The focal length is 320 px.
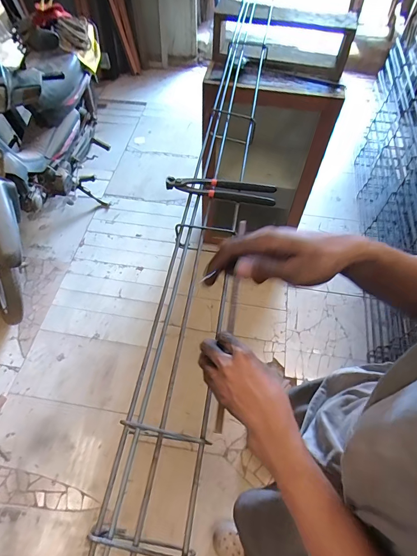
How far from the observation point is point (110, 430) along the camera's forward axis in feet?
4.55

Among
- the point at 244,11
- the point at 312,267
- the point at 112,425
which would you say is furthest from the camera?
the point at 112,425

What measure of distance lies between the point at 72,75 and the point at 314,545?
7.279 ft

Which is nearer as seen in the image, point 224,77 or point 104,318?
point 224,77

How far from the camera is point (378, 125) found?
2253 mm

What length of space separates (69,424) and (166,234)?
1.14 meters

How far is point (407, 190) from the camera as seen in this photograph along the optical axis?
1.62 m

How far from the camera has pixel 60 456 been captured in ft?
4.35

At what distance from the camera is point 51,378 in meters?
1.49

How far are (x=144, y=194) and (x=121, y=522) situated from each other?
69.38 inches

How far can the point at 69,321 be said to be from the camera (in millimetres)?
1636

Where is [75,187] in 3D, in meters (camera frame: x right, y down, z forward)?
(-0.818, -0.556, 2.000)

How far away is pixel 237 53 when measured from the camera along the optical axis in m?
1.07

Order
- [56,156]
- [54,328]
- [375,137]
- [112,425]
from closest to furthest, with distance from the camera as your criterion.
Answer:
[112,425]
[54,328]
[56,156]
[375,137]

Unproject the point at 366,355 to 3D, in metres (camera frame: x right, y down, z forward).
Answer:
(0.788, 0.384, 1.615)

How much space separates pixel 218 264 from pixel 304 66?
135.7 cm

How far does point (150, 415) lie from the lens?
1.42 m

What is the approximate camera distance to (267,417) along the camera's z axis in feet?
1.17

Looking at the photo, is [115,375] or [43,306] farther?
[43,306]

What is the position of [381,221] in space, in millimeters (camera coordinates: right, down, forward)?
(956, -310, 1790)

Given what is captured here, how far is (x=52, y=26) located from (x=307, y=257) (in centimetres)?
210.8

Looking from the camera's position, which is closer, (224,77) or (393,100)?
(224,77)

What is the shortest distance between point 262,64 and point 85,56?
3.889 feet
